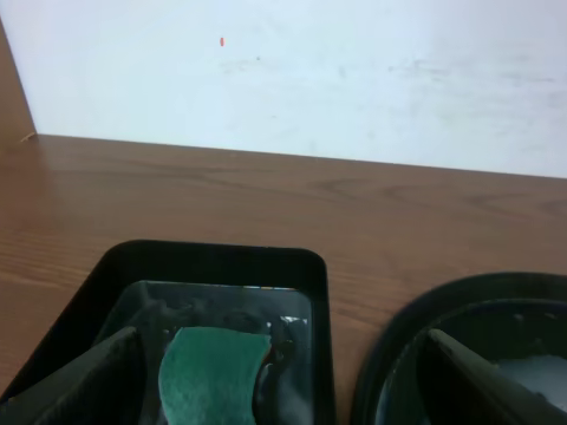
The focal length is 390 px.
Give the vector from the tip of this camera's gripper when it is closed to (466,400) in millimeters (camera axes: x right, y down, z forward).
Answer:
(37, 4, -20)

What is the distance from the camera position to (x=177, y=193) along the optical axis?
515 millimetres

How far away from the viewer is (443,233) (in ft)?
1.464

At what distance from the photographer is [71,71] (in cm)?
60.1

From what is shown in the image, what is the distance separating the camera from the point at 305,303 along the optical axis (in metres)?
0.340

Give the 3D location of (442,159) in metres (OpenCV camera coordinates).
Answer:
(0.249, -0.082, 0.600)

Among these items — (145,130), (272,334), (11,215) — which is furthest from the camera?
(145,130)

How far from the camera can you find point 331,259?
0.399 m

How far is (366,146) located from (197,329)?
1.403 ft

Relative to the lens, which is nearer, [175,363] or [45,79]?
[175,363]

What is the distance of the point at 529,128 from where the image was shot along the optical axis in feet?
1.834

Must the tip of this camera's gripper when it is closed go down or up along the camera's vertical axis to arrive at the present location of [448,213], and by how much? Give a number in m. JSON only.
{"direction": "up", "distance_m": 0.033}

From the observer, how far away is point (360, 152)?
610 millimetres

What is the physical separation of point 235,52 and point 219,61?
0.029 meters

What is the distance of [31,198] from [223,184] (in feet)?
0.809

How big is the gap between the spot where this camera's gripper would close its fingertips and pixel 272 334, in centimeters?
22.4

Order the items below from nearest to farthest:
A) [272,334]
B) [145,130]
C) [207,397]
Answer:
[207,397] → [272,334] → [145,130]

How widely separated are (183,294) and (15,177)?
1.220 ft

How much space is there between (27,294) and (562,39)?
68.5 centimetres

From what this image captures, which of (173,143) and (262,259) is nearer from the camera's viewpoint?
(262,259)

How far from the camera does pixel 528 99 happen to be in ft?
1.771

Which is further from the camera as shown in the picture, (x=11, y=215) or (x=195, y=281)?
(x=11, y=215)

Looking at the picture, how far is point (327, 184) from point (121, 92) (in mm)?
361

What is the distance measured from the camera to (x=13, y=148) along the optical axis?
0.633 meters

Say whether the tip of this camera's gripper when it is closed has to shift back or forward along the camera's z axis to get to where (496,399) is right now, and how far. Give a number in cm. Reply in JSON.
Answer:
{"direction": "back", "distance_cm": 3.1}

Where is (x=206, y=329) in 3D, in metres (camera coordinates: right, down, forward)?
(-0.054, 0.082, 0.269)

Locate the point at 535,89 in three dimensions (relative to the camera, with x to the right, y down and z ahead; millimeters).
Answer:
(352, -172, 532)
